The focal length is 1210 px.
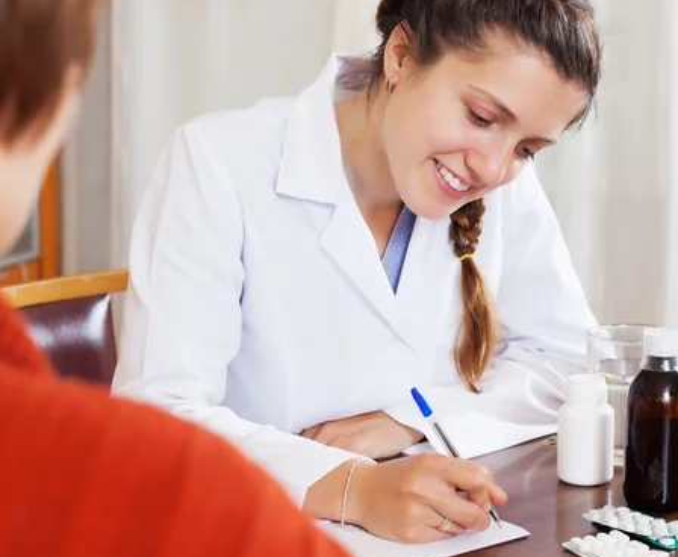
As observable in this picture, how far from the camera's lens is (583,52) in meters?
1.47

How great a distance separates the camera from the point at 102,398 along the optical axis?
407mm

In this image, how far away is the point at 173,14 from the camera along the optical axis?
3225 millimetres

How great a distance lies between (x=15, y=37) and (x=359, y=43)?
2.51 meters

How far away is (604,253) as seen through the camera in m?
2.75

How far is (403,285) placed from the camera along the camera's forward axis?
5.37ft

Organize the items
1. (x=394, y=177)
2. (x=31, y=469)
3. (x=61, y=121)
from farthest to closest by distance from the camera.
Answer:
(x=394, y=177) → (x=61, y=121) → (x=31, y=469)

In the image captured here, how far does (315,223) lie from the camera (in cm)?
159

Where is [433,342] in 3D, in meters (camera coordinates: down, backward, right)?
(0.09, -1.65, 0.13)

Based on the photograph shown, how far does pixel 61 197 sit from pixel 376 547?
8.60 feet

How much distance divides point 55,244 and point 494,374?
220 cm

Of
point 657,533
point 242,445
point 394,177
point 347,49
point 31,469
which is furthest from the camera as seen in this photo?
point 347,49

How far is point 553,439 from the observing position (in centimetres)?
143

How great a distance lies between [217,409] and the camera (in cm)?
139

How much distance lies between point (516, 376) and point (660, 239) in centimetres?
119

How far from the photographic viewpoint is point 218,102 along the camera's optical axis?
10.4ft

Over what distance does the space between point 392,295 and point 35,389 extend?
4.03 ft

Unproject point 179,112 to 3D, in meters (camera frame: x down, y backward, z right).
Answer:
(-0.45, -3.28, -0.43)

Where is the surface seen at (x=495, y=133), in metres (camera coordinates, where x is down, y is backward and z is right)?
(-0.18, -1.49, 0.19)

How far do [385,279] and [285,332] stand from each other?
15 centimetres

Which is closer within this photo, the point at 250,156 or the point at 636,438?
the point at 636,438

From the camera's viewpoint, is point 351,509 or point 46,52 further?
point 351,509

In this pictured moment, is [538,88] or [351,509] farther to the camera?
[538,88]
